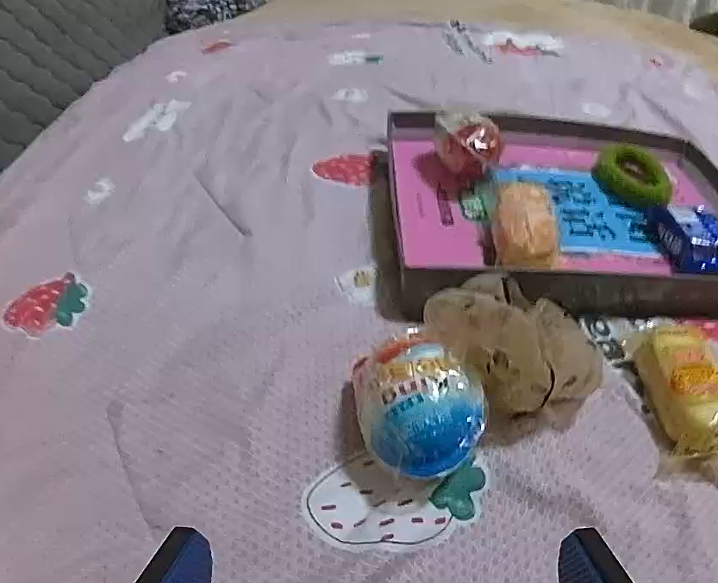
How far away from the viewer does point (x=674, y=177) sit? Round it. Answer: Roughly 44 centimeters.
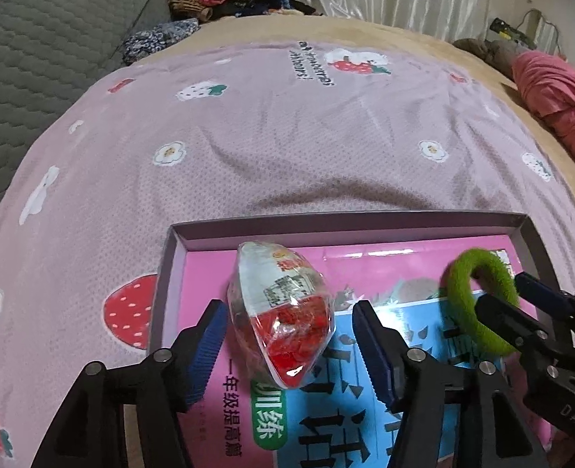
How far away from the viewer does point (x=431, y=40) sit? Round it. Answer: Roughly 78 centimeters.
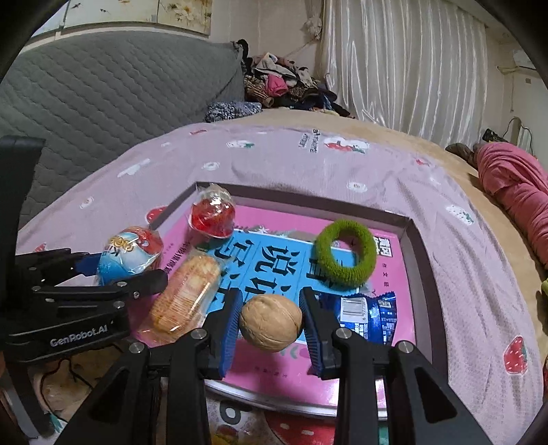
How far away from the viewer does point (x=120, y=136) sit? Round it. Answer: Roughly 53 centimeters.
